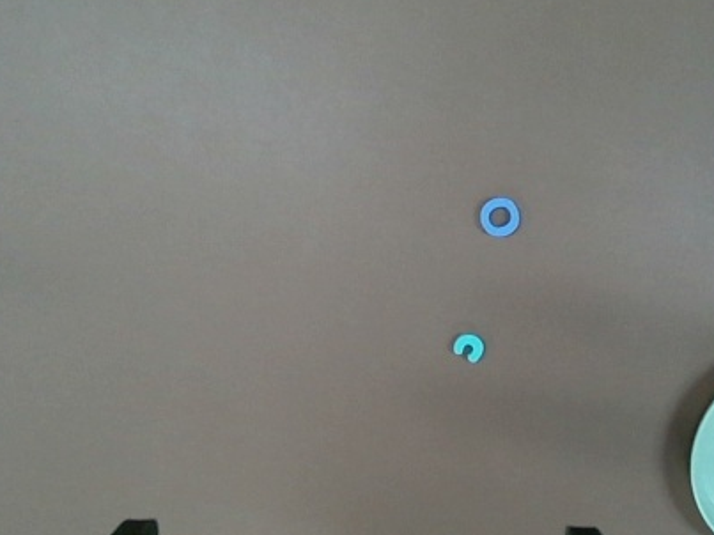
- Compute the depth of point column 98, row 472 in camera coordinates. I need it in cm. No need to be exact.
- ~63 cm.
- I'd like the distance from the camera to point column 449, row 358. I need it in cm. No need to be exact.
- ~59 cm.
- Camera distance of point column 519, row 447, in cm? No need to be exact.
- ~60 cm.
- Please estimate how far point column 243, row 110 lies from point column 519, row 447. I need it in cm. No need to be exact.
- ~38 cm.
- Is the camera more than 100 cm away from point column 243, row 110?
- No.
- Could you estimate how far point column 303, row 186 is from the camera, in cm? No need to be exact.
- ~59 cm.
